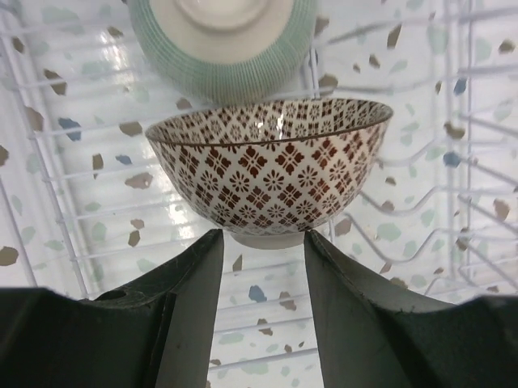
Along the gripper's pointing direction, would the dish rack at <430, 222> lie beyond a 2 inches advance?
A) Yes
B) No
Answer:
A
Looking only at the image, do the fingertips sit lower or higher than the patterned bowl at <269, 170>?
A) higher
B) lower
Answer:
B
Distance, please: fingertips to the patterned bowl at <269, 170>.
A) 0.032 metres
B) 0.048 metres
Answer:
B
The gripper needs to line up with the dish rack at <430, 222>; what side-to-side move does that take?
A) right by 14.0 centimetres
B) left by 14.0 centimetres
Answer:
A
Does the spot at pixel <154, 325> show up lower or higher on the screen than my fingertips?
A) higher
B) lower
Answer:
B
